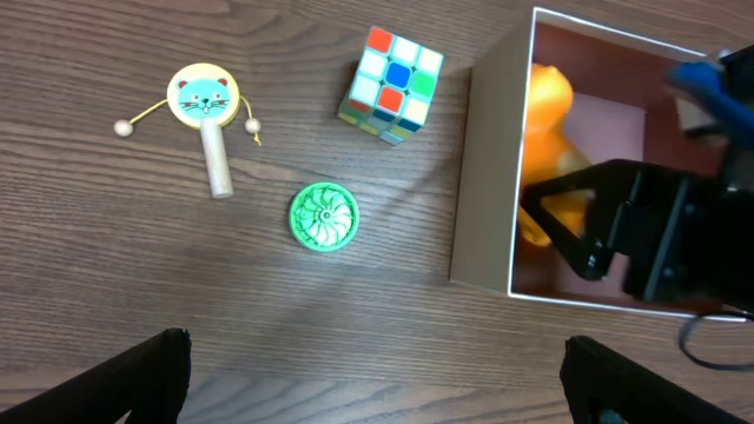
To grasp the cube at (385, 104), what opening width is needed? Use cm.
approx. 5.6 centimetres
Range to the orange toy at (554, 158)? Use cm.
approx. 28.3 centimetres
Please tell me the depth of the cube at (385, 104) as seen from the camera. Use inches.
approx. 10.3 inches
